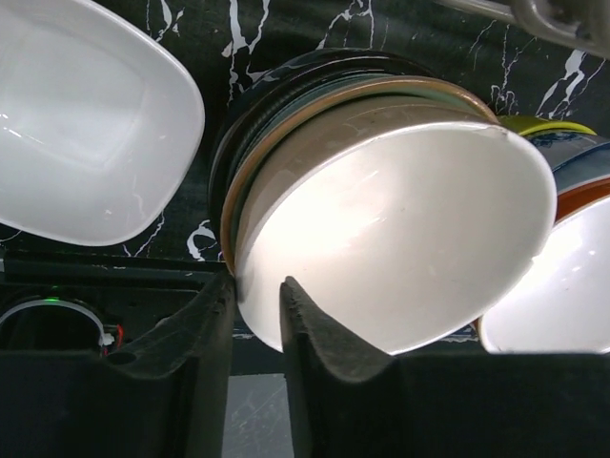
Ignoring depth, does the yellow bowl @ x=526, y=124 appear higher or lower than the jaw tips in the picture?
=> higher
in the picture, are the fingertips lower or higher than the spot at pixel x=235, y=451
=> higher
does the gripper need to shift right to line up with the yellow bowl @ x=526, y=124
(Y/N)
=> Y
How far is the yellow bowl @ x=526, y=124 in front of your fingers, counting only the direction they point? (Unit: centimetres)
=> 10.1 centimetres
